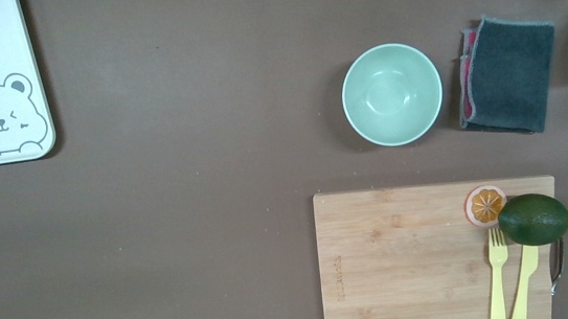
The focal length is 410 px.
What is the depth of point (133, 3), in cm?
51.4
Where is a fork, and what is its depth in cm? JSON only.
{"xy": [497, 279], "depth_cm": 57.0}
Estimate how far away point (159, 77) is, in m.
0.531
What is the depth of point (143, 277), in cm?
57.9
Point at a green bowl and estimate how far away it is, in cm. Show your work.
Pixel: (392, 94)
Edge pixels: (392, 44), (392, 145)
Size in the image = 145 − 44 = 101 px
True size ≈ 12.1 cm
Distance from the camera = focal length × true size ÷ size in the image = 410 × 12.1 ÷ 101 = 49.1 cm
